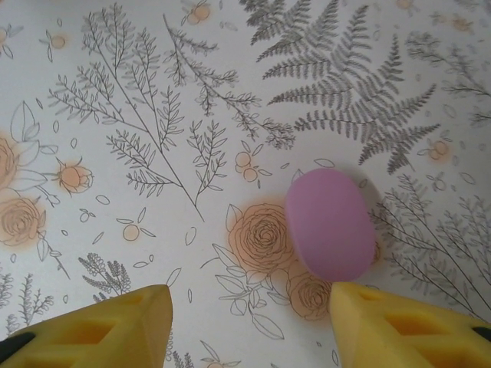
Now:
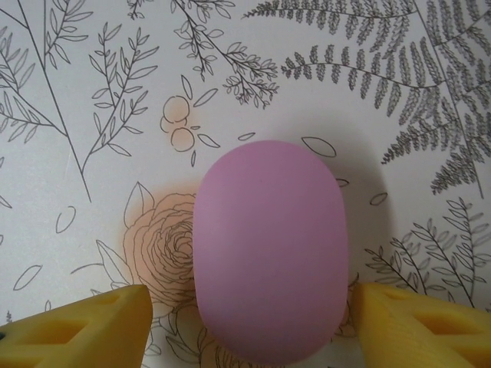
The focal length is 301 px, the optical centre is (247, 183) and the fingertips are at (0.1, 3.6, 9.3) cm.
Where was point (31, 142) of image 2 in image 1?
[161, 195]
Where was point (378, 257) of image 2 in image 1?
[372, 215]
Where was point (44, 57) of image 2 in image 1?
[160, 146]
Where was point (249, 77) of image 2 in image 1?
[278, 134]
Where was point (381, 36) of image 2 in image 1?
[339, 101]
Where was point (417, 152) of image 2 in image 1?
[375, 155]
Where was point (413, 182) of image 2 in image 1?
[378, 171]
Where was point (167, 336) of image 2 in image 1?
[268, 292]
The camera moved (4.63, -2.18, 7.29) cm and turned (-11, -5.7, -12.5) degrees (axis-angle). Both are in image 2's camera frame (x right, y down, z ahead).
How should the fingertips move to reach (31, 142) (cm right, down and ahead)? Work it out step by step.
In image 1: (161, 195)
Lens distortion: small
Without the rotation = (161, 195) rotated by (11, 5.7, 12.5) degrees = (197, 122)
Shift in x = 197 − 31 = 166 px
Pixels from centre = 197 − 247 = -50 px
Depth = (focal length × move right − pixels from centre × move ahead) ÷ shift = (301 × 4.63 − (-50) × 7.29) ÷ 166 = (1393.63 − (-364.5)) ÷ 166 = 1758.13 ÷ 166 = 10.6 cm
Right of the camera ≈ -7.8 cm
Down from the camera ≈ -1.4 cm
From the fingertips = (right, down, depth) − fingertips = (-7.8, -1.4, 10.6) − (0.1, 3.6, 9.3) = (-7.9, -5.0, 1.3) cm
Is that point where the fingertips would close? no
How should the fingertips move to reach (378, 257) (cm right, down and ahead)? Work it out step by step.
In image 1: (372, 215)
Lens distortion: small
Without the rotation = (372, 215) rotated by (11, 5.7, 12.5) degrees = (403, 188)
Shift in y = 188 − 257 = -69 px
Pixels from centre = 188 − 183 = 5 px
Depth = (focal length × move down − pixels from centre × move ahead) ÷ shift = (301 × (-2.18) − 5 × 7.29) ÷ (-69) = (-656.18 − 36.45) ÷ (-69) = -692.63 ÷ (-69) = 10.0 cm
Right of the camera = (x − centre x) × depth ÷ focal length = (378 − 247) × 10.0 ÷ 301 = 4.4 cm
Down from the camera = (y − centre y) × depth ÷ focal length = (257 − 183) × 10.0 ÷ 301 = 2.5 cm
From the fingertips = (right, down, depth) − fingertips = (4.4, 2.5, 10.0) − (0.1, 3.6, 9.3) = (4.3, -1.1, 0.7) cm
Is that point where the fingertips would close? maybe
